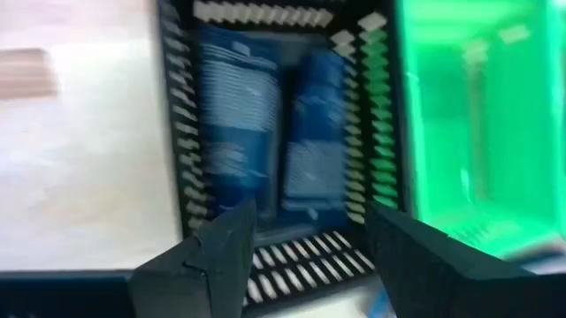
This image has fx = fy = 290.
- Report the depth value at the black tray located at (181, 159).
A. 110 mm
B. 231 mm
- A.
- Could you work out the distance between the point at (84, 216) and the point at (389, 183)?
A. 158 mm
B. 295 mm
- A.
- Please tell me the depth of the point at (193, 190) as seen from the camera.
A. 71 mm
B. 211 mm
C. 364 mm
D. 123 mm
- D.
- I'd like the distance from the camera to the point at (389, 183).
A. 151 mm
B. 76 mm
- A.
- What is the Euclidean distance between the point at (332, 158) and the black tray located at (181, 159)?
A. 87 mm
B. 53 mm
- A.
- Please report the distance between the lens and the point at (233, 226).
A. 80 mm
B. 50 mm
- A.
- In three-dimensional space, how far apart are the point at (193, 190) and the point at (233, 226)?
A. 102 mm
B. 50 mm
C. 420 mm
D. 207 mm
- B.
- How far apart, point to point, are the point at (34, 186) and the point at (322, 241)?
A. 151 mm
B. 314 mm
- A.
